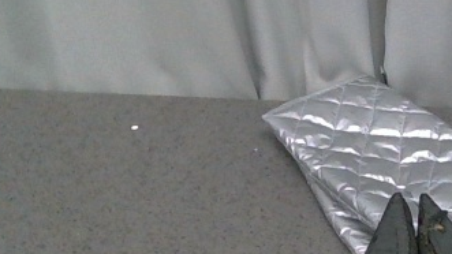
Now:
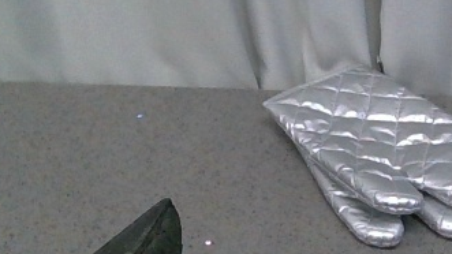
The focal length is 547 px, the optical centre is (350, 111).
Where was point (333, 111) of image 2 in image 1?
[335, 125]
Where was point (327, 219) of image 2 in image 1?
[327, 240]
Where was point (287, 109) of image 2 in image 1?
[287, 123]
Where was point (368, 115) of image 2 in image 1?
[371, 130]
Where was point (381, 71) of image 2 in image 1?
[385, 83]
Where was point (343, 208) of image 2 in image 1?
[345, 229]
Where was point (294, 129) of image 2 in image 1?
[294, 144]
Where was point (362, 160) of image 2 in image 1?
[365, 179]
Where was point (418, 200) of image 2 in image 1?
hidden
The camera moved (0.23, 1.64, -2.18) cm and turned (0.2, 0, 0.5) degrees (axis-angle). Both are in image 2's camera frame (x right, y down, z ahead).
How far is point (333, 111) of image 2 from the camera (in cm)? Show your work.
In image 1: (335, 125)
Lens distortion: small
Corrected for the turn = (335, 125) rotated by (-0.2, 0, -0.5) degrees = (335, 127)
Shift in y = 127 - 111 = 16 px
Pixels from centre = 127 - 111 = 16 px
Depth = (focal length × move down - pixels from centre × move ahead) / shift = (547 × 1.64 - 16 × (-2.18)) / 16 = (897.08 - (-34.88)) / 16 = 931.96 / 16 = 58.2 cm
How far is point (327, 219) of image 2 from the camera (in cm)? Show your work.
In image 1: (327, 240)
Lens distortion: small
Corrected for the turn = (327, 240) rotated by (-0.2, 0, -0.5) degrees = (328, 242)
Shift in y = 242 - 219 = 23 px
Pixels from centre = 242 - 111 = 131 px
Depth = (focal length × move down - pixels from centre × move ahead) / shift = (547 × 1.64 - 131 × (-2.18)) / 23 = (897.08 - (-285.58)) / 23 = 1182.66 / 23 = 51.4 cm
